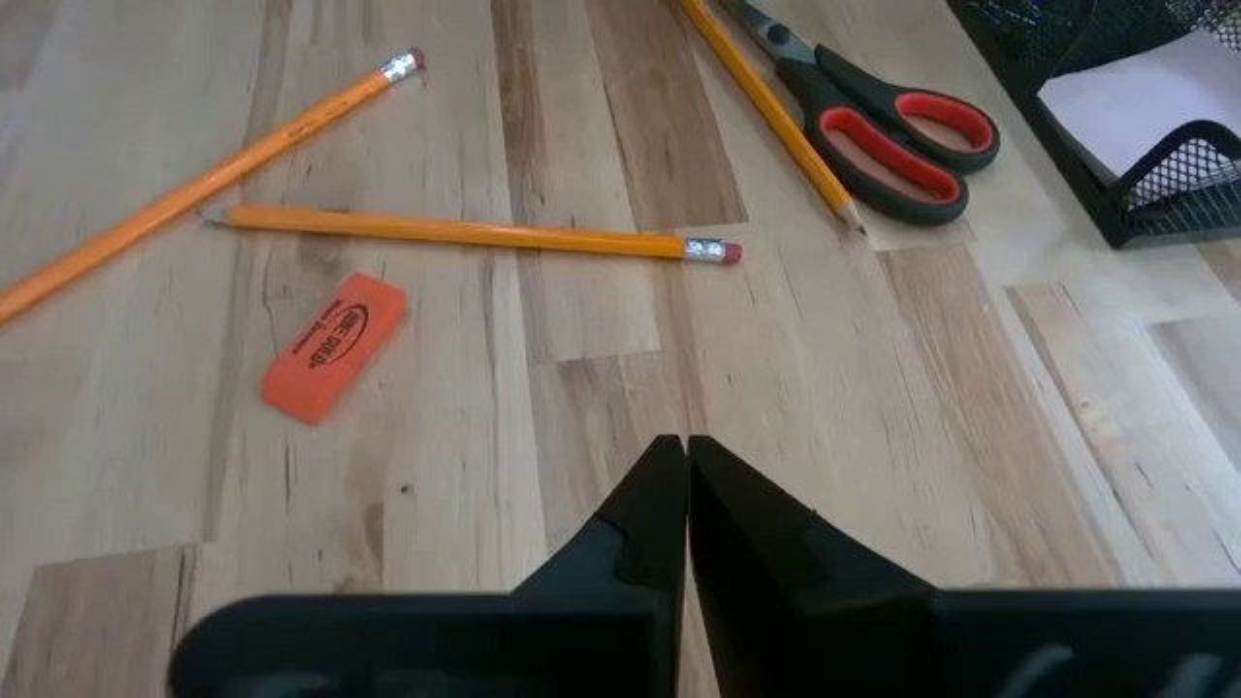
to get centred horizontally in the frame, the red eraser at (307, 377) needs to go right.
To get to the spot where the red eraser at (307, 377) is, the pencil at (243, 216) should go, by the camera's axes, 0.035 m to the right, 0.054 m down and 0.025 m back.
